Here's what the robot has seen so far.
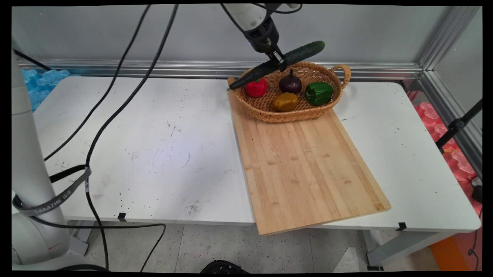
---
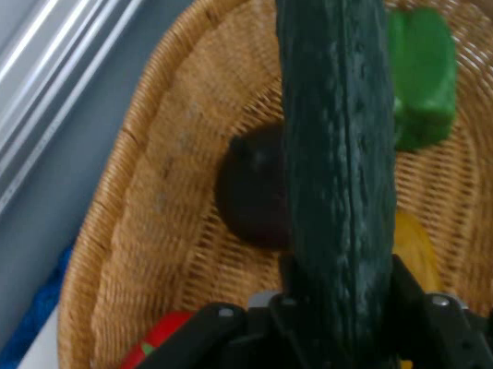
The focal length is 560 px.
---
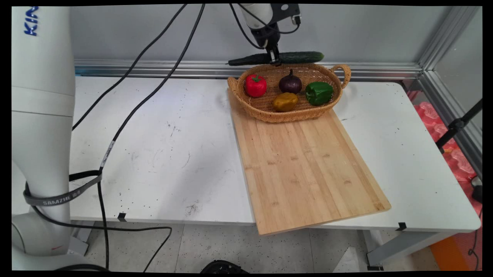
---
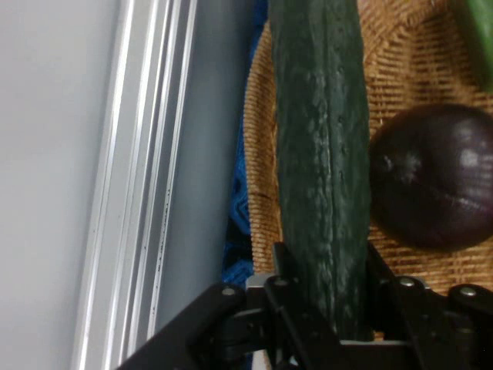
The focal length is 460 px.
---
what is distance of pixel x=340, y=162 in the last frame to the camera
15.4 cm.
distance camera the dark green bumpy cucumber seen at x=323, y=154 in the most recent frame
15.4 cm.
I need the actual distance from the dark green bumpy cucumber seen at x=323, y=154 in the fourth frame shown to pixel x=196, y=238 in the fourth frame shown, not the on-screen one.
46.3 cm.
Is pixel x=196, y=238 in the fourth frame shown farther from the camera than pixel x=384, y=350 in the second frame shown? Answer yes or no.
Yes.
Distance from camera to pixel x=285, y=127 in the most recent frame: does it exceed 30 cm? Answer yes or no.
No.
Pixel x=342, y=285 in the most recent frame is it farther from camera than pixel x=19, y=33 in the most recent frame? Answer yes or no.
No.
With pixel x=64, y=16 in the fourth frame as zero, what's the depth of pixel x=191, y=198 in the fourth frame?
14.8 cm.
